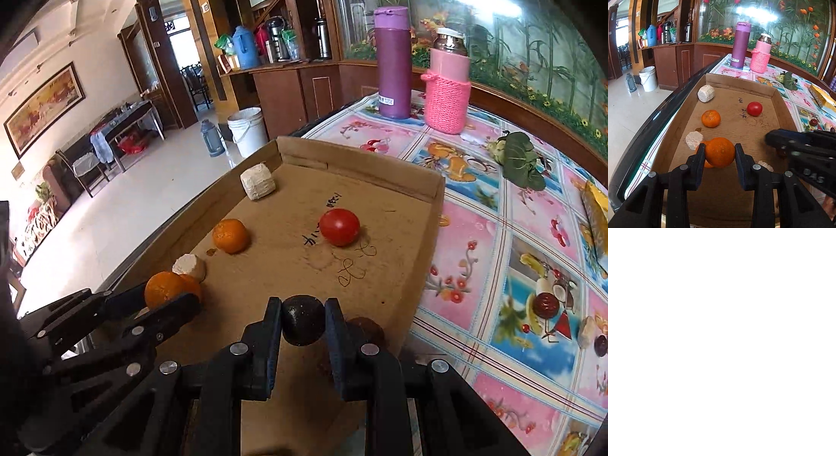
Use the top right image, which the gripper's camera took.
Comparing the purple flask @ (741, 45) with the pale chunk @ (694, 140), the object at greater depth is the purple flask.
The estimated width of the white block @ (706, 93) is 40 mm.
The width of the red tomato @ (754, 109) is 33 mm.
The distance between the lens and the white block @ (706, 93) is 222 mm.
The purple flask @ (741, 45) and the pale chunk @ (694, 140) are 429 mm apart.
